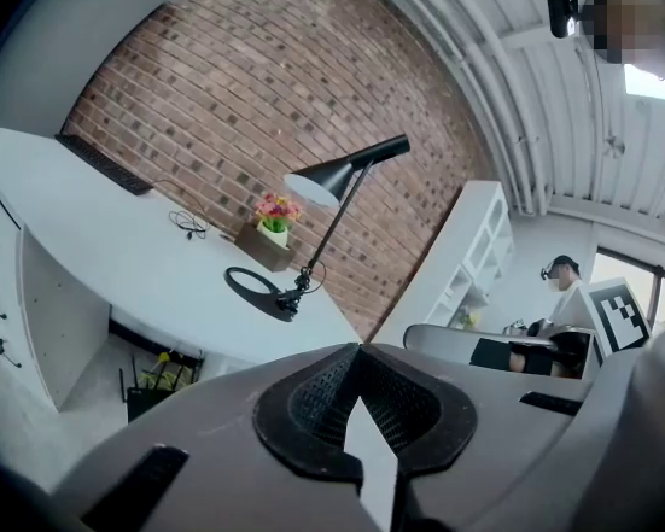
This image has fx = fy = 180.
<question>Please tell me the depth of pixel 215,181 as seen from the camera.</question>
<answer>Somewhere near 63.0 centimeters.</answer>
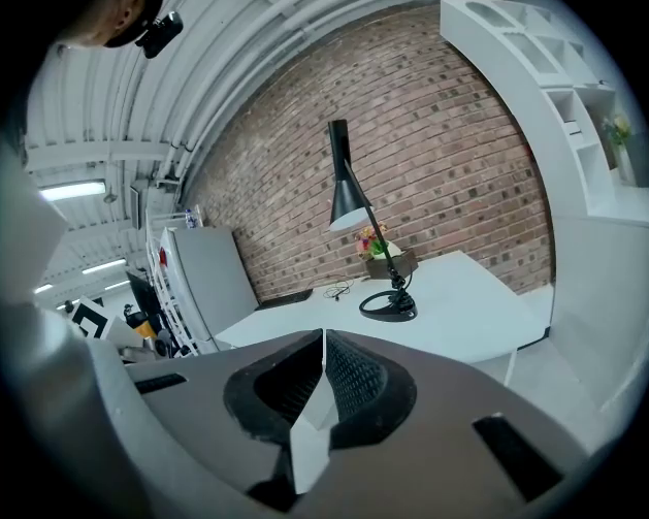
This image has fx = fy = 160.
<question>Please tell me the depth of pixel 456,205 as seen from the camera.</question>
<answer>Somewhere near 57.1 centimeters.</answer>
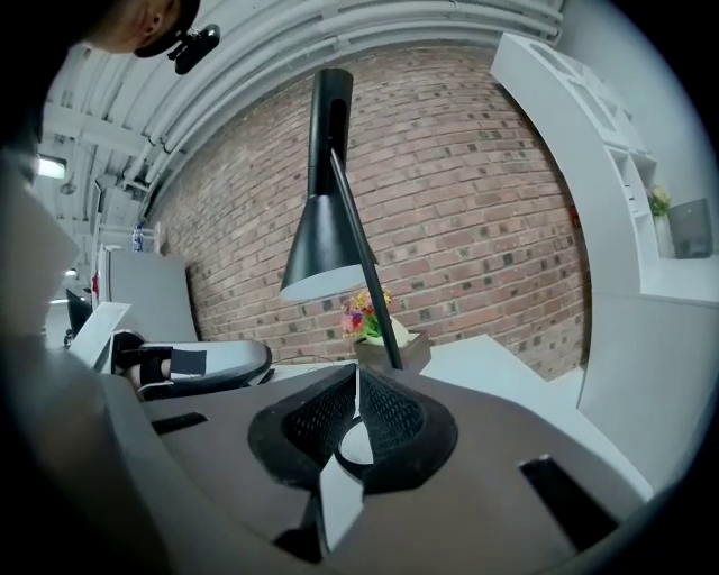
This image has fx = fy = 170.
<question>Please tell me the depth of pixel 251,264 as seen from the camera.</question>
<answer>Somewhere near 73.0 centimeters.</answer>
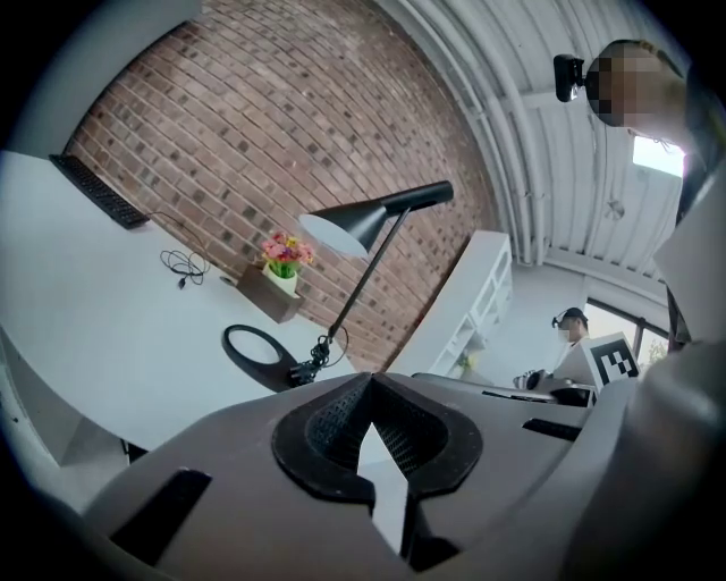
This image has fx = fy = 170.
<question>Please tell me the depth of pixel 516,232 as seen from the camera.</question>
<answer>Somewhere near 147.6 centimeters.</answer>
